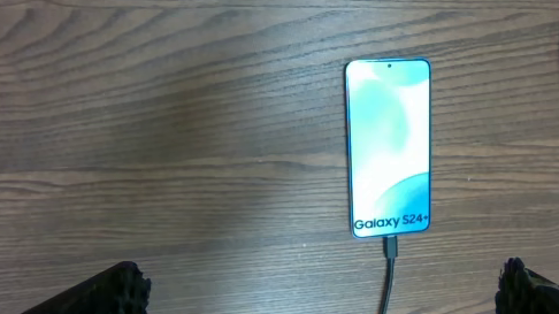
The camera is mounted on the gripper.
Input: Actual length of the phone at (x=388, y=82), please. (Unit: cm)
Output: Roughly 15.7 centimetres at its longest.
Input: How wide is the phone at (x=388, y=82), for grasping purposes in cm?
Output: My estimate is 7.4 centimetres.
